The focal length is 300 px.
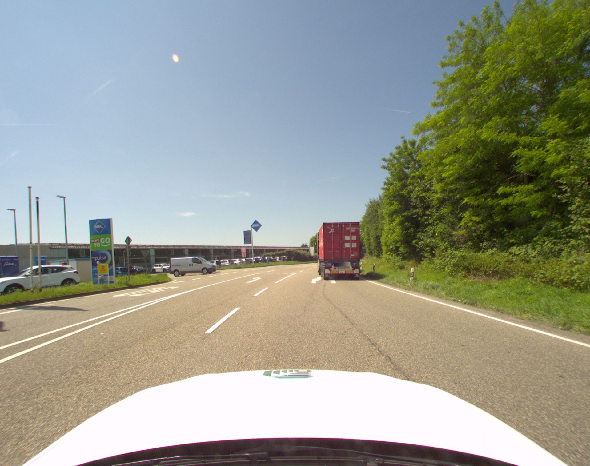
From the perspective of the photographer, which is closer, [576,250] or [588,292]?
[588,292]

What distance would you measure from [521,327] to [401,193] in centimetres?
1703

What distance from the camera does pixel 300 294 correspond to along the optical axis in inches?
494

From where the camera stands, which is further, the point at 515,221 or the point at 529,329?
the point at 515,221

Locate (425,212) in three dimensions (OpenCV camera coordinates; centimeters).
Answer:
(860, -131, 2032)

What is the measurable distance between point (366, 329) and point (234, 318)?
3.34 m

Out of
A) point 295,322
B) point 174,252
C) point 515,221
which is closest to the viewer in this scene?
point 295,322

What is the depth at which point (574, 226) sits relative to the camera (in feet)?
33.2

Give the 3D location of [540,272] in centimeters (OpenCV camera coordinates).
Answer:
(825, 136, 1032)

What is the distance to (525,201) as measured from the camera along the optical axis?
457 inches

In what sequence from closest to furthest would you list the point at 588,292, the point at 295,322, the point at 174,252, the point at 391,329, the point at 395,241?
the point at 391,329
the point at 295,322
the point at 588,292
the point at 395,241
the point at 174,252

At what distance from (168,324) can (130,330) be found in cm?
82

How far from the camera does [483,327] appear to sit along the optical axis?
6.33 metres

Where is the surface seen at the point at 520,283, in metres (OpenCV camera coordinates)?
(7.93, 1.78, 10.74)

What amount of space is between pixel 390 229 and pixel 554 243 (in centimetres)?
1759

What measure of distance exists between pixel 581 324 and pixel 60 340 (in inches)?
396

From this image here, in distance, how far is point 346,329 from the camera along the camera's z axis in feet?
20.6

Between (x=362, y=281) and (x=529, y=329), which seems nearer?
(x=529, y=329)

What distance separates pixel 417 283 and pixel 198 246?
5751 cm

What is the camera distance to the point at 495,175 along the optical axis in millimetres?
15237

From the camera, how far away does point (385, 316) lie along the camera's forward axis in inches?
298

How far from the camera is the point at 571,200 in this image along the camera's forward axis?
10.6m

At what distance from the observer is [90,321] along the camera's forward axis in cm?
697
